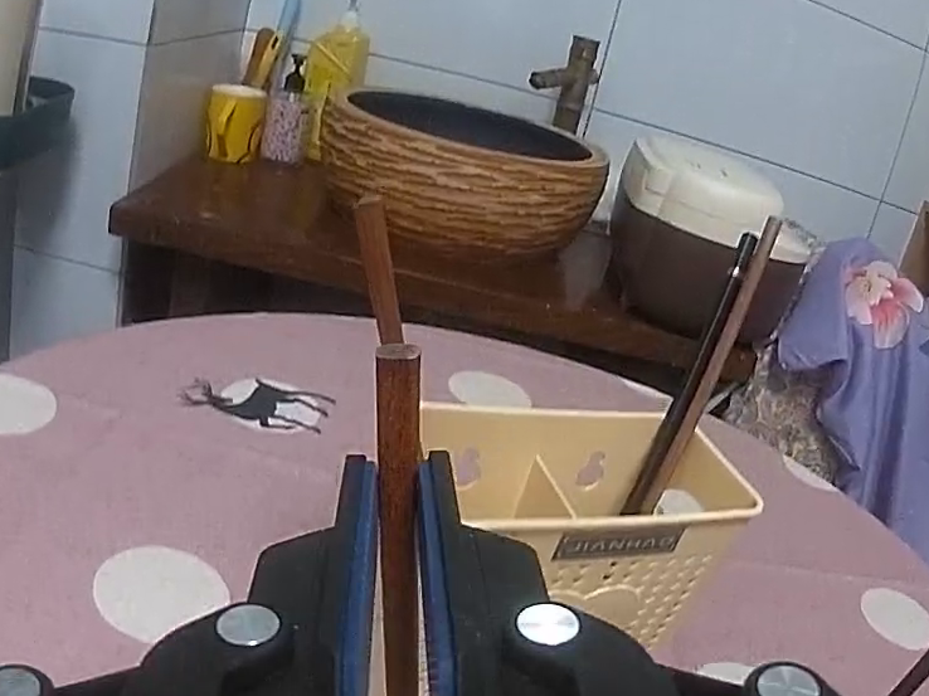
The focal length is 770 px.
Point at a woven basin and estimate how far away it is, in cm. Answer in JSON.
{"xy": [467, 179], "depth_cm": 85.4}
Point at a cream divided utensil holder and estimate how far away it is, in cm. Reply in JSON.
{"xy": [650, 531], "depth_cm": 25.3}
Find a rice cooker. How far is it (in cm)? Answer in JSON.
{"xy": [700, 223], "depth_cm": 79.3}
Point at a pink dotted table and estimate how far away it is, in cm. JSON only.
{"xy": [20, 544], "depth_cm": 35.9}
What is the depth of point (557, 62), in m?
1.22
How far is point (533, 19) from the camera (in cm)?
119.4
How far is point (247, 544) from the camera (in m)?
0.41
